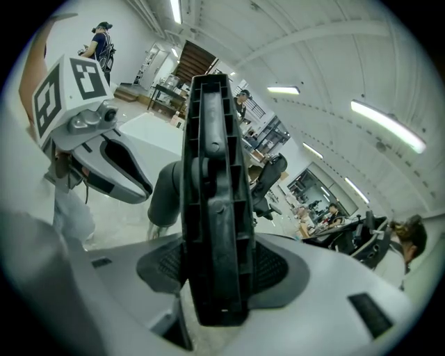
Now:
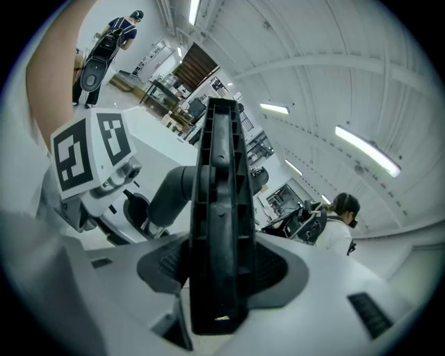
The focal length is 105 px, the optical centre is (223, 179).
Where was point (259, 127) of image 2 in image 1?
[270, 112]
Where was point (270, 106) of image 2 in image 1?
[278, 88]
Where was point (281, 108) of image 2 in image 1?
[290, 88]
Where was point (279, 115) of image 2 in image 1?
[290, 97]
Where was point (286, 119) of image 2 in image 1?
[297, 99]
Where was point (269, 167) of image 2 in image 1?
[287, 153]
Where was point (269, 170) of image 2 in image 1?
[287, 155]
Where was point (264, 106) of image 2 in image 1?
[272, 90]
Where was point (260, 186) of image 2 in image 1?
[279, 174]
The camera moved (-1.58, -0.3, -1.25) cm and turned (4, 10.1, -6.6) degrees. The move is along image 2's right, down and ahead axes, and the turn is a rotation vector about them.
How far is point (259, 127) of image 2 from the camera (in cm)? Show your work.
In image 1: (270, 112)
Lens distortion: too large to triangulate
Depth ≈ 494.4 cm
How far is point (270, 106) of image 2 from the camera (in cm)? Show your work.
In image 1: (278, 88)
Lens distortion: too large to triangulate
Depth ≈ 236.7 cm
